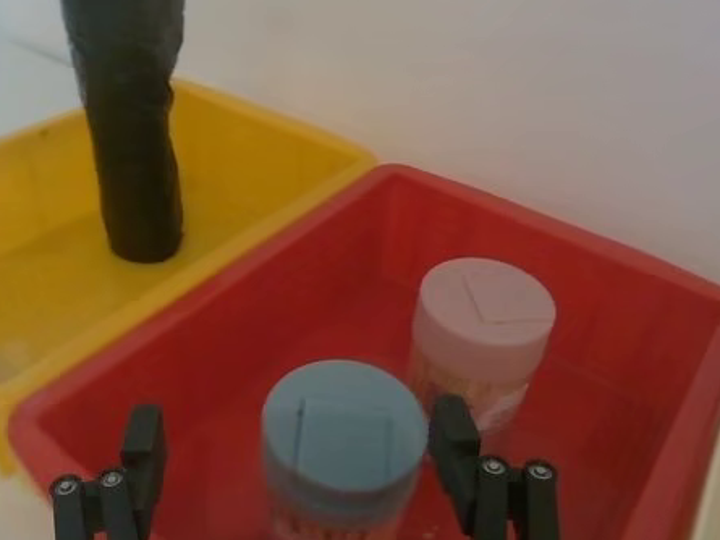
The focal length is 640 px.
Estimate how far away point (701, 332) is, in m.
0.27
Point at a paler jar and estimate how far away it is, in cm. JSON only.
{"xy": [481, 332], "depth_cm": 22.6}
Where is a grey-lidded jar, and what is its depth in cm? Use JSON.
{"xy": [343, 445], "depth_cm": 18.6}
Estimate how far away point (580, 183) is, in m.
0.33
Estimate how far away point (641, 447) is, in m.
0.28
